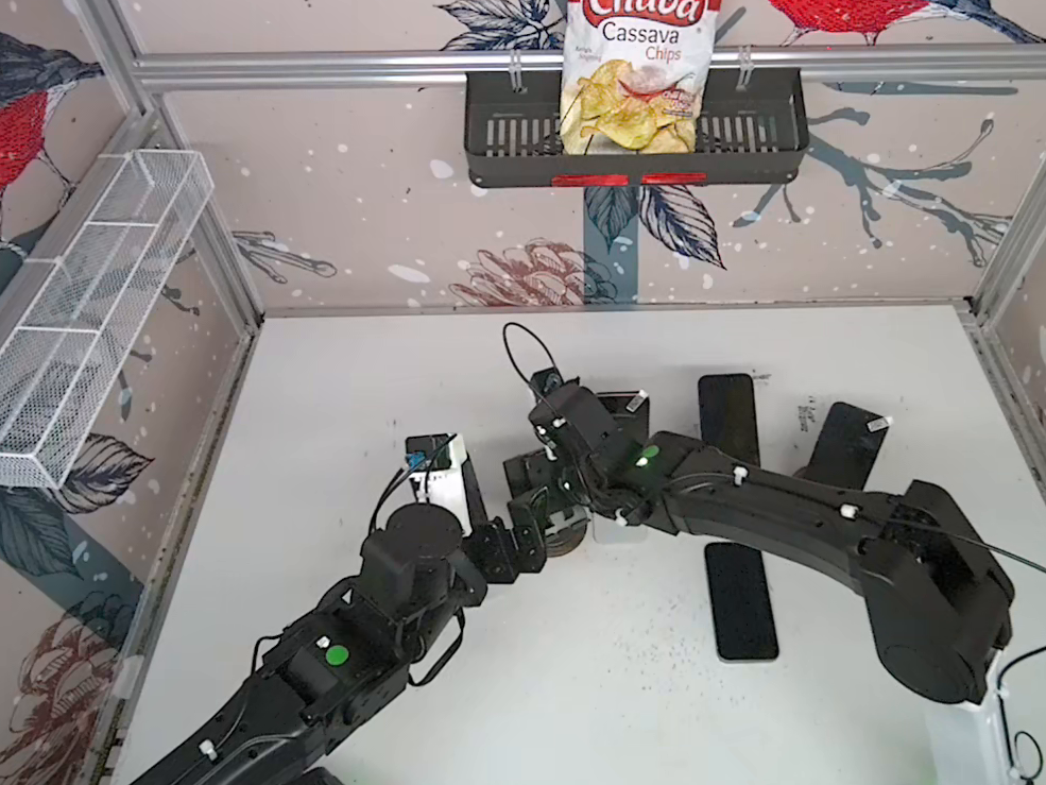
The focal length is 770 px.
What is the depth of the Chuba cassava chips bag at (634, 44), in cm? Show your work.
Edges: (560, 38), (708, 51)
Actual size ≈ 16.7 cm
Size in the image = √((708 − 560)² + (51 − 38)²) = 149 px
Depth = focal length × actual size ÷ size in the image = 770 × 16.7 ÷ 149 = 86.3 cm
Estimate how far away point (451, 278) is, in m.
1.24
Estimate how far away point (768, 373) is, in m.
1.16
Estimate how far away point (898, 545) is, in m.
0.54
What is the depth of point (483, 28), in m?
0.94
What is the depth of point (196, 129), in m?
1.03
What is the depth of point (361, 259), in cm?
120.5
